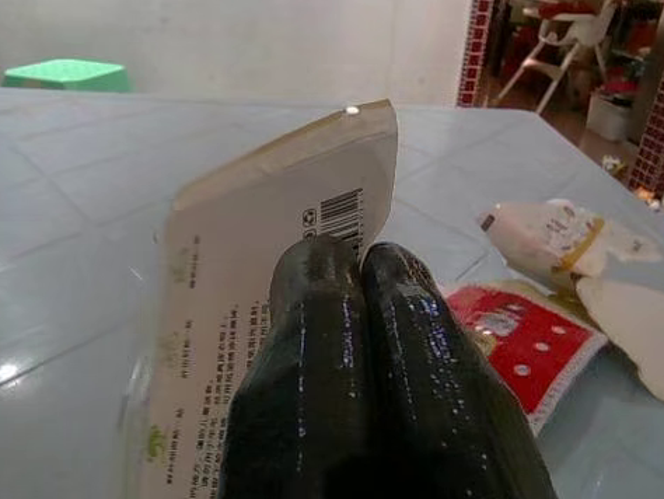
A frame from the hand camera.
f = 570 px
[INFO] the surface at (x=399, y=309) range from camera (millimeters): 75
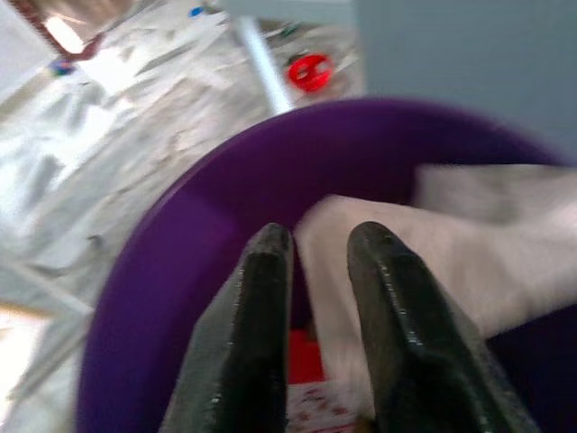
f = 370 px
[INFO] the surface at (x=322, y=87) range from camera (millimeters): 1211
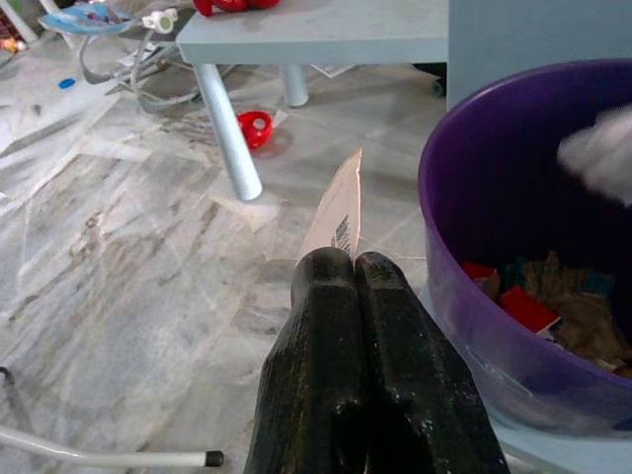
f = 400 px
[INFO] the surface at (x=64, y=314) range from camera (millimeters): 1011
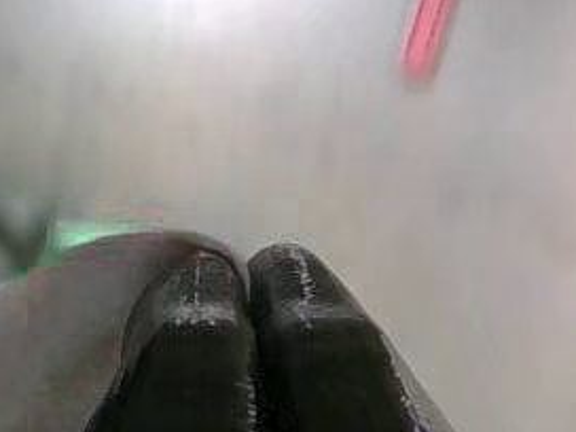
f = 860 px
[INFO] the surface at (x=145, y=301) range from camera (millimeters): 80
